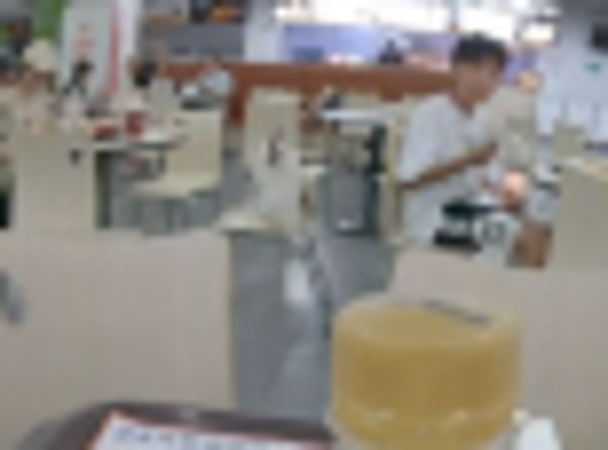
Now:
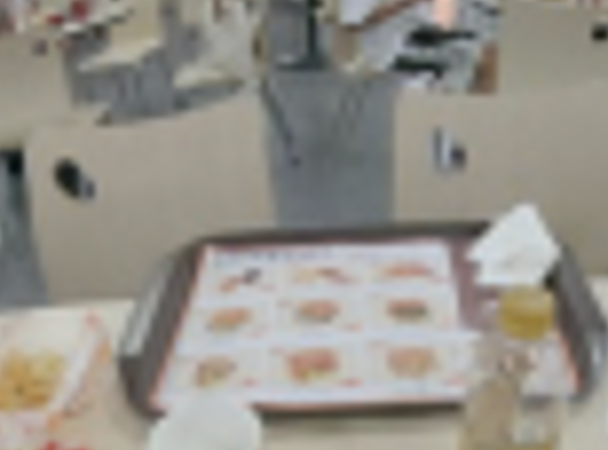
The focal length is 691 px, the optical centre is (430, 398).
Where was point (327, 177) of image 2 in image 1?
hidden
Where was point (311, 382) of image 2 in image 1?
out of view
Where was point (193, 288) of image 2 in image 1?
out of view
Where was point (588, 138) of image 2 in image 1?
out of view
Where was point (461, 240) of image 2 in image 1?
out of view
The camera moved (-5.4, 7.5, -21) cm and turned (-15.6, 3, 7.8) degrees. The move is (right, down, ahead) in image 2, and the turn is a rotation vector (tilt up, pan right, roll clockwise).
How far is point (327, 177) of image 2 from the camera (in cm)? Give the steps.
In image 1: hidden, so can't triangulate
Estimated depth: about 280.2 cm
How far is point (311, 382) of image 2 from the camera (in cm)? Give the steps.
In image 1: out of view, so can't triangulate
Estimated depth: about 56.9 cm
